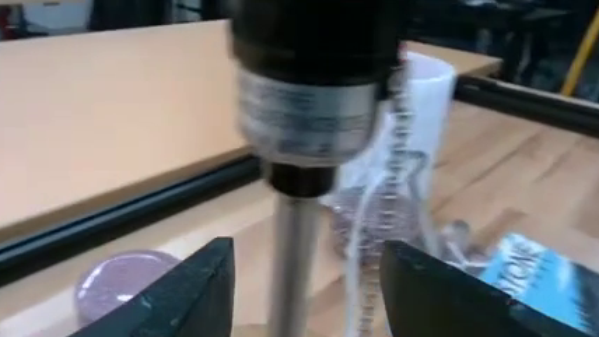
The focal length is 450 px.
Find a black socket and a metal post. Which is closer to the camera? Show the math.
Black socket: pixel (323, 28), depth ≈ 7.8 cm
Metal post: pixel (293, 290), depth ≈ 12.4 cm
Depths: 7.8 < 12.4
Closer: black socket
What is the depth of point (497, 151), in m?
0.49
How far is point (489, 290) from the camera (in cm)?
7.5
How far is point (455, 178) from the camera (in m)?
0.44
